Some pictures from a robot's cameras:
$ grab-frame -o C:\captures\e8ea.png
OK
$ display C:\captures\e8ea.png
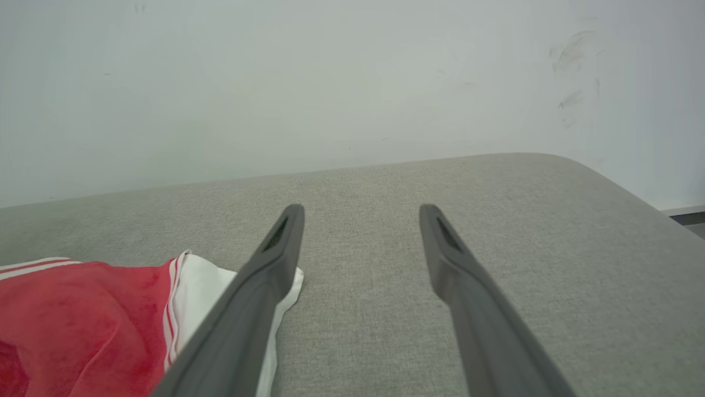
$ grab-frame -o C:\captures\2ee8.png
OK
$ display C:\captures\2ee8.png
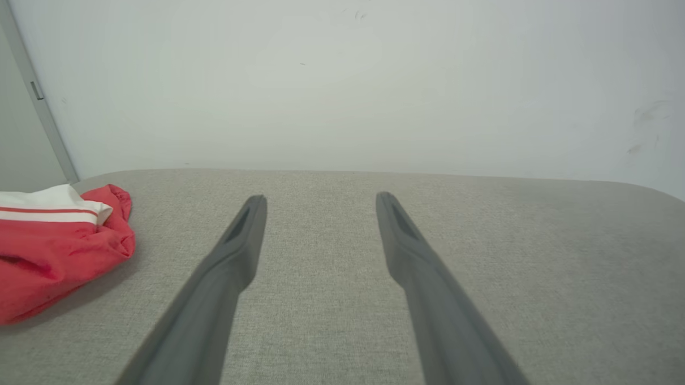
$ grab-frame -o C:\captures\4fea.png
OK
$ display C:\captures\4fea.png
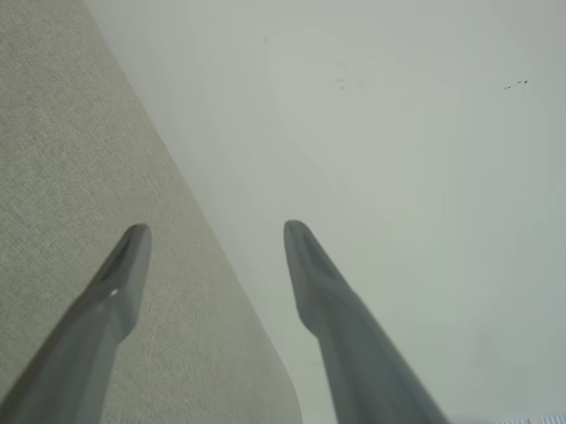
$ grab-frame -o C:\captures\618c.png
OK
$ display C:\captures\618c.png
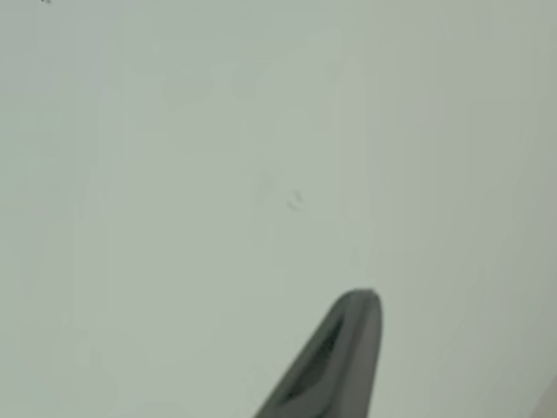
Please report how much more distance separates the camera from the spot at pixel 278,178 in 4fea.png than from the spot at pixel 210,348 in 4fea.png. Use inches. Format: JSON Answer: {"estimate_in": 12}
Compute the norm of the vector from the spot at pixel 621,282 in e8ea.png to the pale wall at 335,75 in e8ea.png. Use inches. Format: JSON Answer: {"estimate_in": 19}
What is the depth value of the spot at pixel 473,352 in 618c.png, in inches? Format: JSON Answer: {"estimate_in": 28}
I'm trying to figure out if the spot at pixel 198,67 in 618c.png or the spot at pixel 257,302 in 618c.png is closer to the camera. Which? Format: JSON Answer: {"estimate": "spot at pixel 198,67 in 618c.png"}
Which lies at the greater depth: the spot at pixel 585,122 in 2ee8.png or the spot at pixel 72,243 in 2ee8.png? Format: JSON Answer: {"estimate": "spot at pixel 585,122 in 2ee8.png"}
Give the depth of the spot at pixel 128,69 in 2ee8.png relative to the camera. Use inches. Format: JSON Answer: {"estimate_in": 21}
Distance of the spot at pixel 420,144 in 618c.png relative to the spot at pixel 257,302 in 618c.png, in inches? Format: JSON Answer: {"estimate_in": 10}
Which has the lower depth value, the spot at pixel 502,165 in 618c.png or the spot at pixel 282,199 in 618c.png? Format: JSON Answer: {"estimate": "spot at pixel 502,165 in 618c.png"}
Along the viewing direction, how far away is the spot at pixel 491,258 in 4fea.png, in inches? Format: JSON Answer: {"estimate_in": 31}
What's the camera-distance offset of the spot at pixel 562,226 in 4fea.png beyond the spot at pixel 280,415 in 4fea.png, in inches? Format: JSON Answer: {"estimate_in": 9}
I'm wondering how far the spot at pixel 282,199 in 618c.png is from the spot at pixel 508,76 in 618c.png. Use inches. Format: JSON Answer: {"estimate_in": 10}
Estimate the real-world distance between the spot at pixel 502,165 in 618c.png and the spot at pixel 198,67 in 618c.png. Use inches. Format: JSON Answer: {"estimate_in": 11}
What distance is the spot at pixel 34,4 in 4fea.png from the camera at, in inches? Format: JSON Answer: {"estimate_in": 9}
